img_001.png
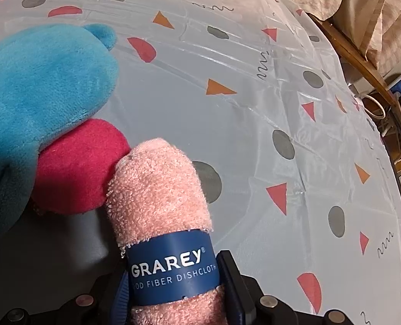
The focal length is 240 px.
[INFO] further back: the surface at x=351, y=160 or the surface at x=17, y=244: surface at x=351, y=160
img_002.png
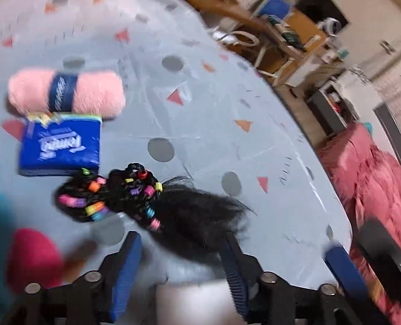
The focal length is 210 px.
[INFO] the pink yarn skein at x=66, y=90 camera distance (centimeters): 15.9
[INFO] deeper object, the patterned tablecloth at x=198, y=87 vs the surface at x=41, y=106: patterned tablecloth at x=198, y=87
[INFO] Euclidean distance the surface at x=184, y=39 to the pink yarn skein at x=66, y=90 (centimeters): 29.9
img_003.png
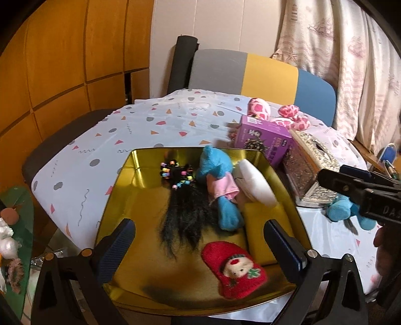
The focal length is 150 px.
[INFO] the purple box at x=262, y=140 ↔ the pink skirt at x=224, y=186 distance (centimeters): 15.8
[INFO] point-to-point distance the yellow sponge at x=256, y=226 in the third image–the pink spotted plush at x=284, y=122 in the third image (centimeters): 35.2
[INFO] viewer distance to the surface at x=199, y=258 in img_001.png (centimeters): 9.1
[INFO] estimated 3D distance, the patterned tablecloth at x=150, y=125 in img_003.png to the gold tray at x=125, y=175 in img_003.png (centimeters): 28.3
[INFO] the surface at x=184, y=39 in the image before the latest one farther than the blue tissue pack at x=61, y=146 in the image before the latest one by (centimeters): 23.2
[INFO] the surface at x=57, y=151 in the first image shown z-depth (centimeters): 10.5
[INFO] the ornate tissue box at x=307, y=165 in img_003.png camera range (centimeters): 24.6
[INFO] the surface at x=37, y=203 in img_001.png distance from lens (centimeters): 9.8
